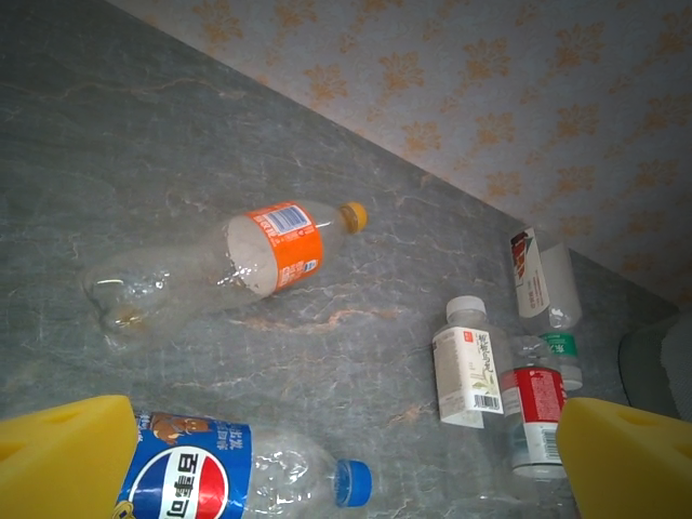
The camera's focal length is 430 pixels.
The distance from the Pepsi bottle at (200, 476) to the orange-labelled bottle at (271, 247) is 16.2 centimeters.
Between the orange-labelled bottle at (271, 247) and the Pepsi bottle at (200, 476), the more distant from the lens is the orange-labelled bottle.
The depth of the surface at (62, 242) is 32.4 centimeters.
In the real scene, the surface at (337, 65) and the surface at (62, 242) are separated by 35.6 centimeters, point to point.
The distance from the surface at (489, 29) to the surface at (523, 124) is 13.1 centimeters.
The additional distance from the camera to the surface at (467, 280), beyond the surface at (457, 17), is 7.6 centimeters.
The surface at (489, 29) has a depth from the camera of 45.2 centimeters.
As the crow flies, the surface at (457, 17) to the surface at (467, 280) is 29.4 centimeters.
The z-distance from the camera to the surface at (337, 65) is 50.7 centimeters.
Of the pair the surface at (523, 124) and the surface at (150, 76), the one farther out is the surface at (523, 124).
